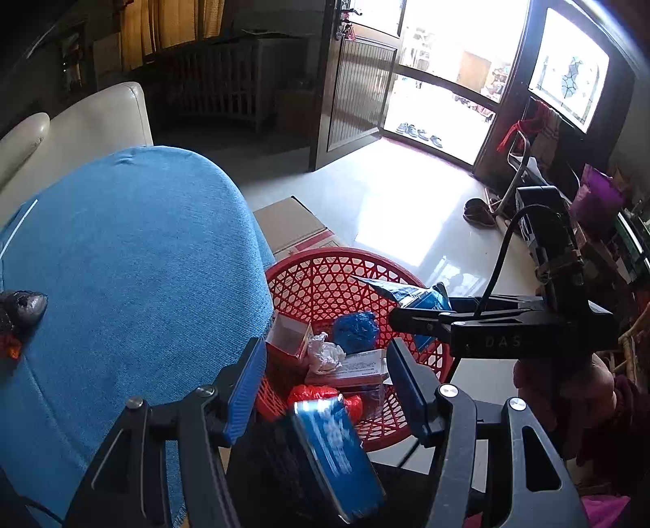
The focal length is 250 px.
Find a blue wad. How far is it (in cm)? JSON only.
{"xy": [356, 331], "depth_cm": 32.8}
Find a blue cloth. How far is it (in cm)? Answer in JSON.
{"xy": [134, 284], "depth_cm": 20.0}
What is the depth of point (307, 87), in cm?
152.9
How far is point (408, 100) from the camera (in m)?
1.909
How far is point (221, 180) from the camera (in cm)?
31.0
